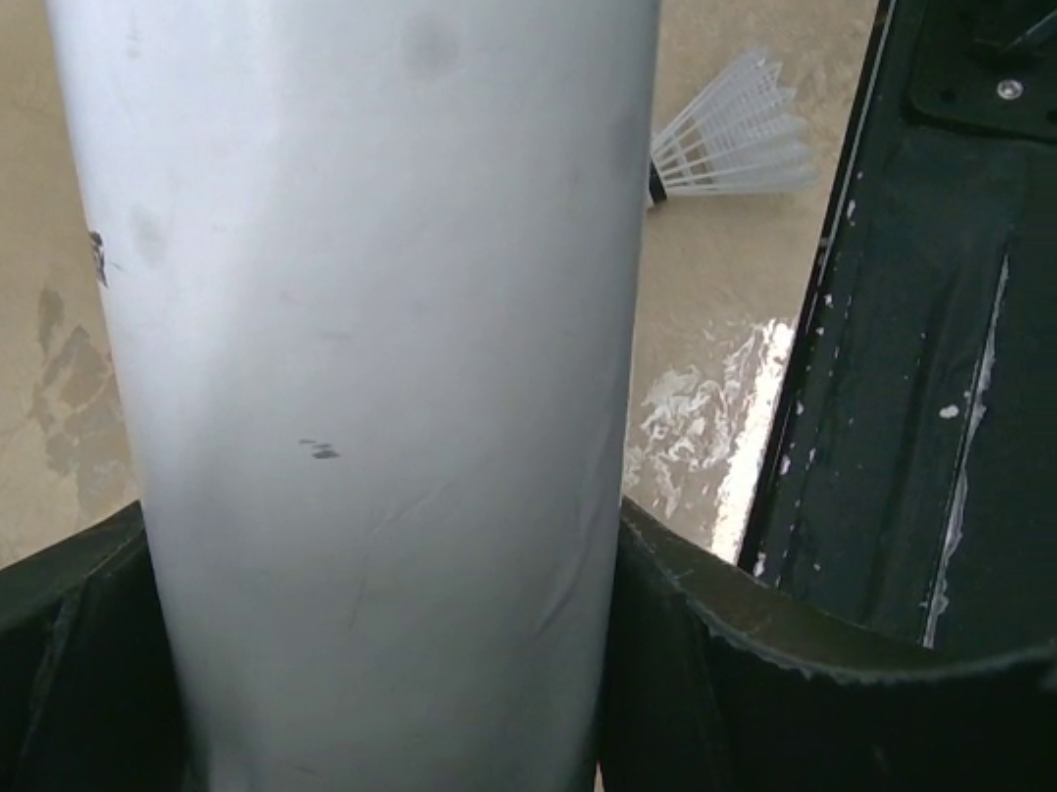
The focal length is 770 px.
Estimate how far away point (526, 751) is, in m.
0.090
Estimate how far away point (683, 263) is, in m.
0.328
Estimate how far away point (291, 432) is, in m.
0.070
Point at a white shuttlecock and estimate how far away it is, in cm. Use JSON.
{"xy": [736, 142], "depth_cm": 29.6}
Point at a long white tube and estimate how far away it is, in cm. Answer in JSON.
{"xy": [357, 99], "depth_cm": 6.1}
